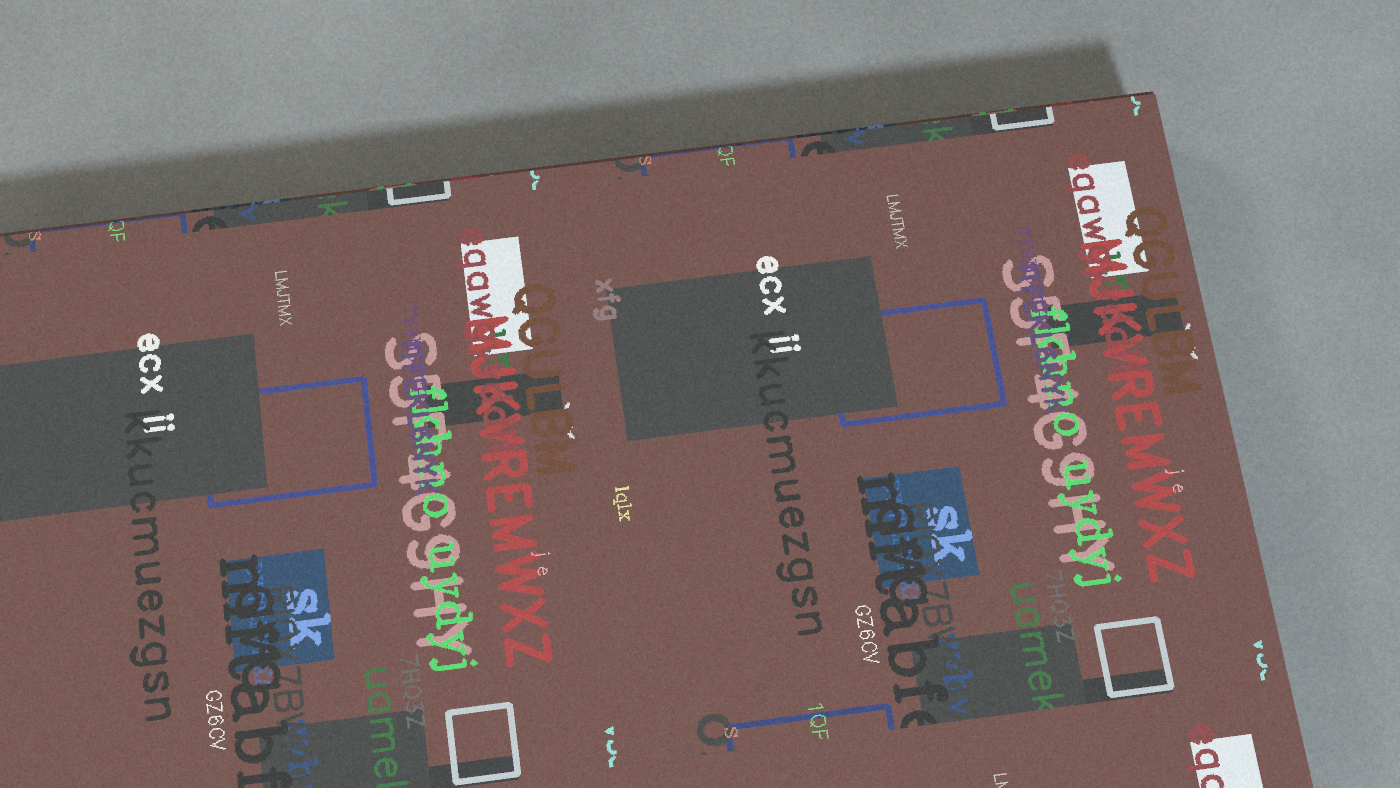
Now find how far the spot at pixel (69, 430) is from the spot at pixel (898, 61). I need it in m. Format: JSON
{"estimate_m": 0.131}

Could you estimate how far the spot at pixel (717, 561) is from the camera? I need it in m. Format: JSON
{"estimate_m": 0.432}

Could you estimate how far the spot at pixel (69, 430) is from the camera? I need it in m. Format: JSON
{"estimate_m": 0.441}

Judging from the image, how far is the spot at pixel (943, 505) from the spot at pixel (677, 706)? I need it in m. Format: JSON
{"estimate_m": 0.045}

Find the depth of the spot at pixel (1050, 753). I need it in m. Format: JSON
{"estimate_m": 0.421}

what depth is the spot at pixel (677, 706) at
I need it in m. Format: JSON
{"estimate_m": 0.424}

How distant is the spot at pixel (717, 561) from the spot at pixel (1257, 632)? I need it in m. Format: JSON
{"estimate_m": 0.070}

